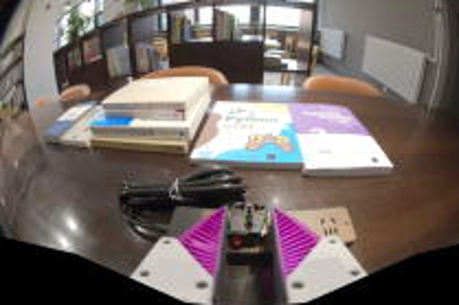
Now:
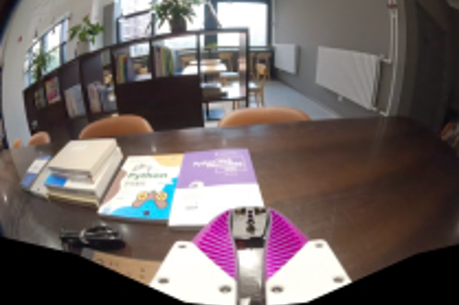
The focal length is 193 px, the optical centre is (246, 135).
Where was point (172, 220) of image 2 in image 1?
[308, 164]
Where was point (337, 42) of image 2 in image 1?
[385, 34]
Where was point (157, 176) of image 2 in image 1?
[266, 121]
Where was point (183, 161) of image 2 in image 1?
[289, 109]
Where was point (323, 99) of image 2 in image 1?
hidden
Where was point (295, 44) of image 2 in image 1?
[342, 31]
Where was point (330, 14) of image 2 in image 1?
[379, 6]
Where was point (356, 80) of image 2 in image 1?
[403, 73]
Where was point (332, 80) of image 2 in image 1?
[379, 70]
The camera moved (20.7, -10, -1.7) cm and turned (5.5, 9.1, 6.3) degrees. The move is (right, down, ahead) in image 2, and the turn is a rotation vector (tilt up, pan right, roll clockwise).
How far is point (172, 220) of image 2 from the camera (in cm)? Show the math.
Match in image 1: (308, 164)
Lens distortion: too large to triangulate
Depth ≈ 33.4 cm
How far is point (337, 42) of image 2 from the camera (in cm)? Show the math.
Match in image 1: (385, 34)
Lens distortion: too large to triangulate
Depth ≈ 259.4 cm
